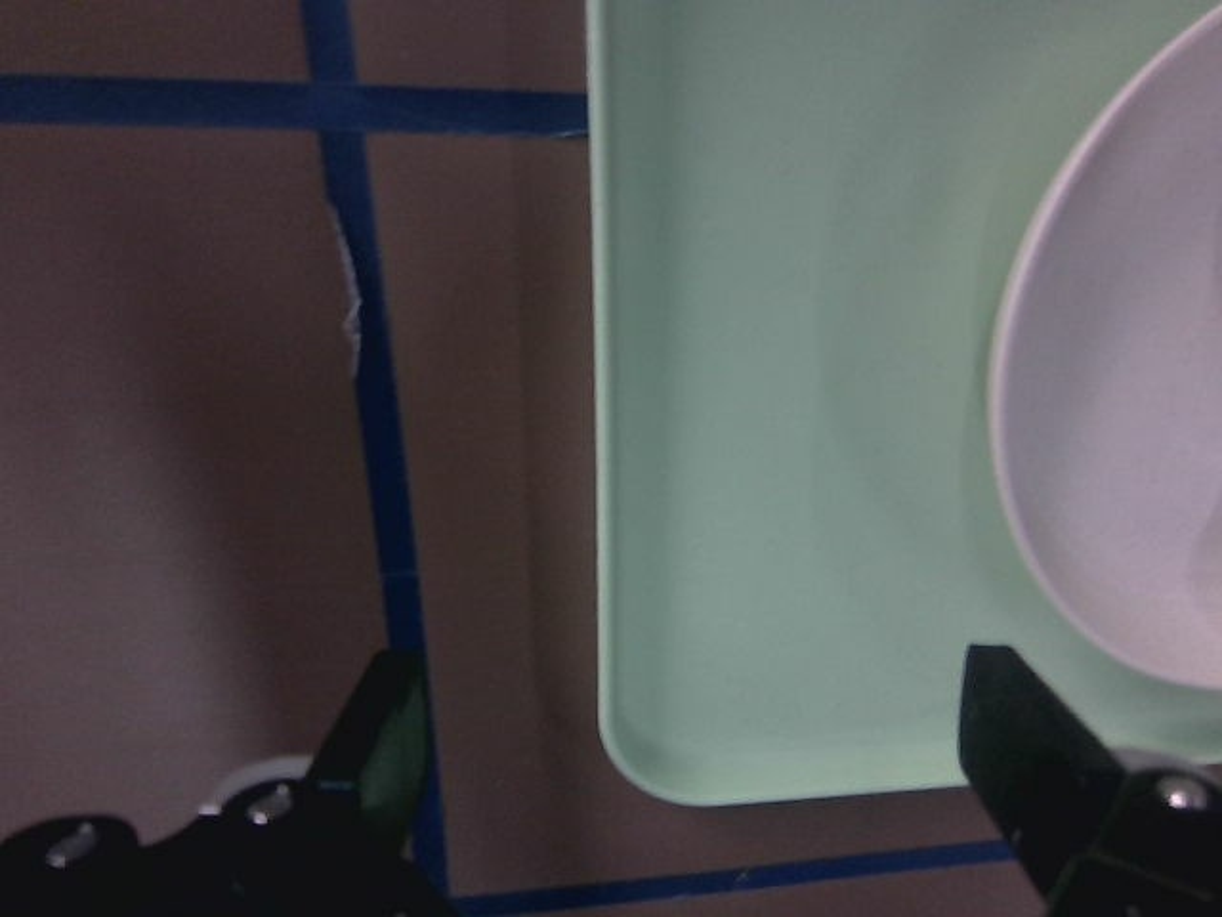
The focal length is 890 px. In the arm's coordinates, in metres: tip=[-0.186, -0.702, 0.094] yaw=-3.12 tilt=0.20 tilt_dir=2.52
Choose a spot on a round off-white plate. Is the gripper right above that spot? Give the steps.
Round off-white plate: at (1104, 386)
Going straight down, the gripper lands at: (625, 501)
Error right in the picture ~ 0.133 m
Error up in the picture ~ 0.024 m
Picture right, in the arm's axes = (cos(yaw), sin(yaw)) = (cos(-3.12), sin(-3.12)) = (-1.000, -0.022)
Picture up, in the arm's axes = (-sin(yaw), cos(yaw)) = (0.022, -1.000)
Move = error right * picture right + error up * picture up = 0.133 * (-1.000, -0.022) + 0.024 * (0.022, -1.000) = (-0.132, -0.027) m
New position = tip + move = (-0.186, -0.702) + (-0.132, -0.027) = (-0.318, -0.729) m
Length of the move = sqrt((-0.132)**2 + (-0.027)**2) = 0.135 m
Lined up (within 0.02 m)? 0.135 >= 0.02, so no
